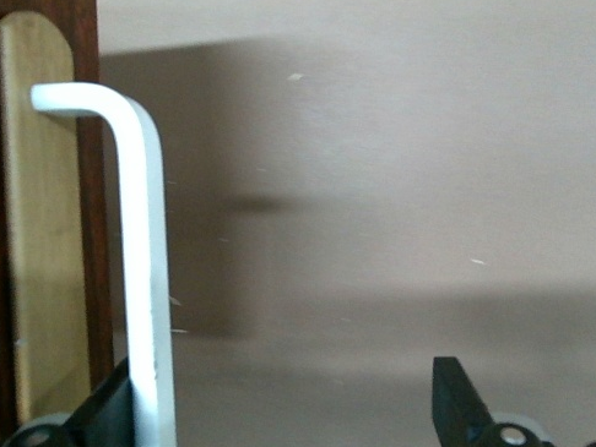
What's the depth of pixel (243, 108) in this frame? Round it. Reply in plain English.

From the viewpoint of this photo, pixel (243, 108) is 27 cm away.

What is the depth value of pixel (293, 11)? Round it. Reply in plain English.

The z-distance from the camera to pixel (293, 11) is 26 cm.

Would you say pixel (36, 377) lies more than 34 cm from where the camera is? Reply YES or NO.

NO

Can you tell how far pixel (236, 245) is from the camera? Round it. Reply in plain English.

Pixel (236, 245) lies at roughly 28 cm from the camera.

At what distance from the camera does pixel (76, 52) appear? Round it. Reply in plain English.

The estimated depth of pixel (76, 52) from the camera is 17 cm.

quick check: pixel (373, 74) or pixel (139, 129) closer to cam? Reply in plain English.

Of pixel (373, 74) and pixel (139, 129), the camera is closer to pixel (139, 129).

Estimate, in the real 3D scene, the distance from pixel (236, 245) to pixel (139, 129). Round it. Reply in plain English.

The real-world distance between pixel (236, 245) and pixel (139, 129) is approximately 15 cm.

